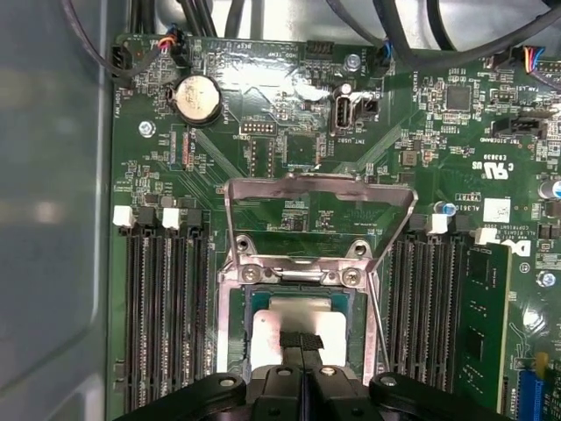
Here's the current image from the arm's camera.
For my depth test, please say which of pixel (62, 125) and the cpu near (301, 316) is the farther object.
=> Farther: the cpu near (301, 316)
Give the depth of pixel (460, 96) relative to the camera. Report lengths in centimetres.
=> Looks like 16.7 cm.
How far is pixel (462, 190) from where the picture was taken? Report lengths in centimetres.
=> 16.9 cm, roughly.
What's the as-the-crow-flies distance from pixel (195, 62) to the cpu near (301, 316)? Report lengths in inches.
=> About 5.1 in.
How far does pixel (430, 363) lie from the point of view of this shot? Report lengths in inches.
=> Maybe 6.6 in.
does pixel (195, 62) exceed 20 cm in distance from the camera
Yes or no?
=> no
